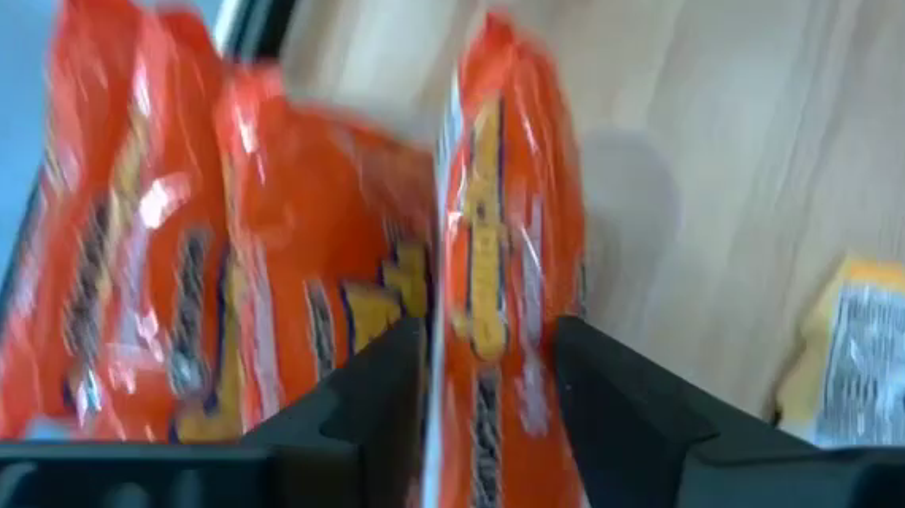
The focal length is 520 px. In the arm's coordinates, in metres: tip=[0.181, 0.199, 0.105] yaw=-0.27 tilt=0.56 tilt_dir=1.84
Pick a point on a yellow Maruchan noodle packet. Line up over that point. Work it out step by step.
Yellow Maruchan noodle packet: pixel (866, 384)
Spot straight below the gripper: (495, 341)
Gap right in the picture ≈ 0.101 m
Gap up in the picture ≈ -0.017 m
Picture right, in the arm's axes = (cos(yaw), sin(yaw)) = (cos(-0.27), sin(-0.27)) = (0.964, -0.267)
Picture up, in the arm's axes = (-sin(yaw), cos(yaw)) = (0.267, 0.964)
Move = gap right · picture right + gap up · picture up = 0.101 · (0.964, -0.267) + (-0.017) · (0.267, 0.964) = (0.093, -0.043) m
New position = tip + move = (0.181, 0.199) + (0.093, -0.043) = (0.274, 0.156) m
Distance to move = √(0.093² + (-0.043)²) = 0.102 m
Lined up before moving (within 0.02 m)? 0.102 ≥ 0.02, so no
